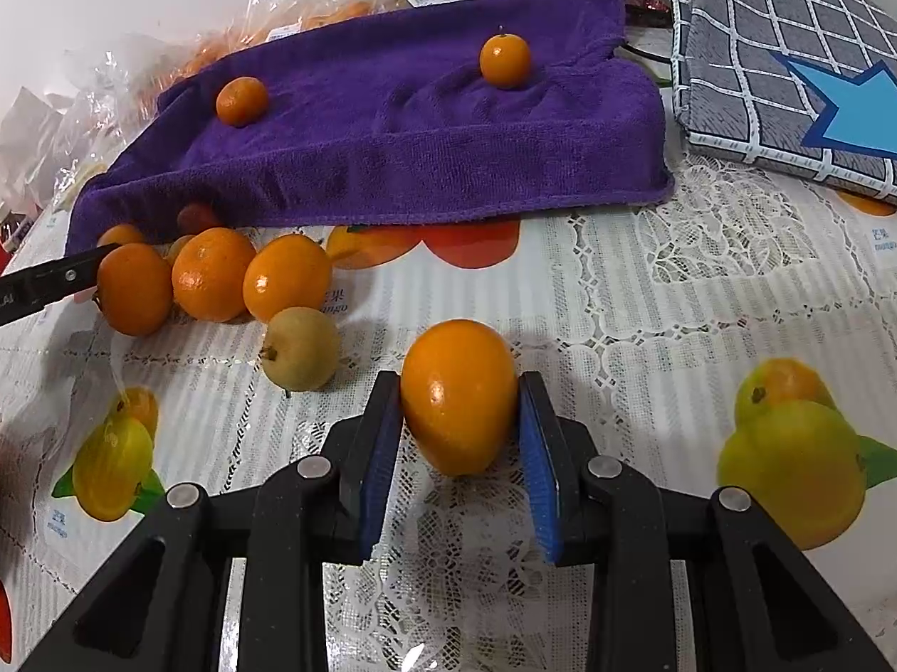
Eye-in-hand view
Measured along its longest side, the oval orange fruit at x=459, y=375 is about four centimetres.
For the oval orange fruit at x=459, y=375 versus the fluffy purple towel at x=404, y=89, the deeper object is the fluffy purple towel.
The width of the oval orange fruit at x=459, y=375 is three centimetres.
